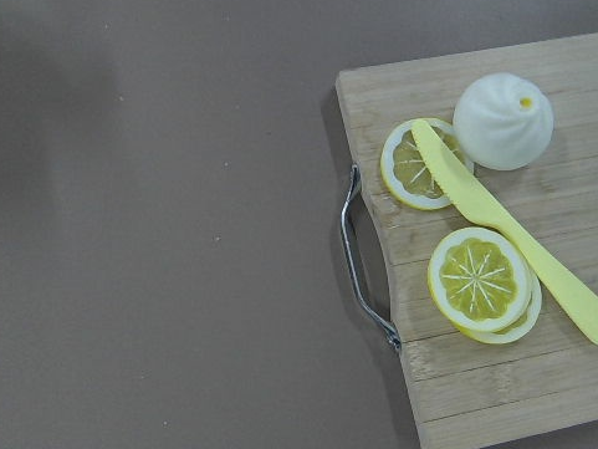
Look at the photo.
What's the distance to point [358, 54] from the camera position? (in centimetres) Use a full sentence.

From the viewpoint of this photo, point [358, 54] is 38.7 cm away.

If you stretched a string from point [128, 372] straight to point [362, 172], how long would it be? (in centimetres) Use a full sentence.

The vector from point [128, 372] to point [362, 172] has a length of 17.9 cm.

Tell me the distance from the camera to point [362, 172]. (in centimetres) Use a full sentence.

Point [362, 172] sits 35.4 cm from the camera.

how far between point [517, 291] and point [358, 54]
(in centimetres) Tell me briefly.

Straight-line distance, point [517, 291] to point [358, 54]: 18.3 cm.

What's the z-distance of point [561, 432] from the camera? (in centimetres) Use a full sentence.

Point [561, 432] sits 33.4 cm from the camera.

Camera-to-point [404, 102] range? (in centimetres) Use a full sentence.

Seen from the camera, point [404, 102] lies at a depth of 36.8 cm.

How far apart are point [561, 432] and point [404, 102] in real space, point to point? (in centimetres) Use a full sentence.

A string stretched from point [561, 432] to point [404, 102] would measure 21.9 cm.

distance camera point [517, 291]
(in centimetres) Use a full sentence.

Point [517, 291] sits 32.5 cm from the camera.

